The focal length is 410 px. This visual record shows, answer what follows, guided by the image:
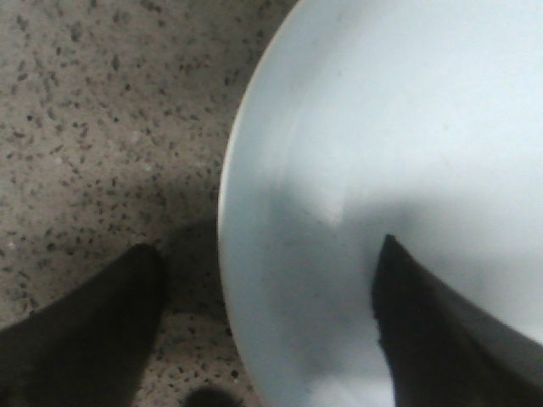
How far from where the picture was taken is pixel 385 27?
0.12m

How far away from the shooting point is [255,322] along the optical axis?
0.405ft

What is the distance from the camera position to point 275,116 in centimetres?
11.7

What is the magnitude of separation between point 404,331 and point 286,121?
6.3 centimetres

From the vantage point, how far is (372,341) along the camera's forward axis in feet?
0.42

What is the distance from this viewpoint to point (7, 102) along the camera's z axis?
12.3cm

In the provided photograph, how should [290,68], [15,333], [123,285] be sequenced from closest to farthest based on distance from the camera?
[15,333] < [123,285] < [290,68]

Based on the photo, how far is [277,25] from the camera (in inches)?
4.79

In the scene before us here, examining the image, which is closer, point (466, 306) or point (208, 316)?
point (466, 306)

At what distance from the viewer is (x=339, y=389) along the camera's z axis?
12.7 cm

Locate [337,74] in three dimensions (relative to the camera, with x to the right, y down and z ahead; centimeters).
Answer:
(1.9, -3.2, 12.1)

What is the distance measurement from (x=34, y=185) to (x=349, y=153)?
94mm

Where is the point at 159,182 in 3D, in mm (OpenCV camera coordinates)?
(-34, -1, 124)

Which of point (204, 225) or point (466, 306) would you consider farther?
point (204, 225)

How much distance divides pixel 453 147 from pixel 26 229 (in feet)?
0.42

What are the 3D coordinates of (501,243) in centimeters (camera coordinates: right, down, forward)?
(6.9, 1.8, 12.5)

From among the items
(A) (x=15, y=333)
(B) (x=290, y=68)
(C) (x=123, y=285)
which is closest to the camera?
(A) (x=15, y=333)

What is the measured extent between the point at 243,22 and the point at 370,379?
113mm

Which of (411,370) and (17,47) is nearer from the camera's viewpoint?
(411,370)

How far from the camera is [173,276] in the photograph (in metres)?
0.13

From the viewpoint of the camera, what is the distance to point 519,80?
122mm

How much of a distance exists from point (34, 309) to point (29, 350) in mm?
67

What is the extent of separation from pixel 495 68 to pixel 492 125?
1.6 centimetres
